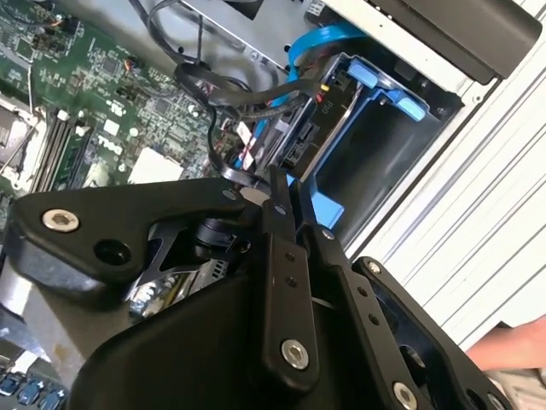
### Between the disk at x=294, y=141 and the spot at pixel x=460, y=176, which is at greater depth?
the spot at pixel x=460, y=176

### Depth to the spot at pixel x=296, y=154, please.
~20.4 centimetres

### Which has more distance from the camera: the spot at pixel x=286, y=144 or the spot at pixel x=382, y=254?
the spot at pixel x=382, y=254

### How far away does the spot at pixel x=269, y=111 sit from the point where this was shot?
~20.5 centimetres

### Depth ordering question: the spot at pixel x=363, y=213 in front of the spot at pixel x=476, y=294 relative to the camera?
yes

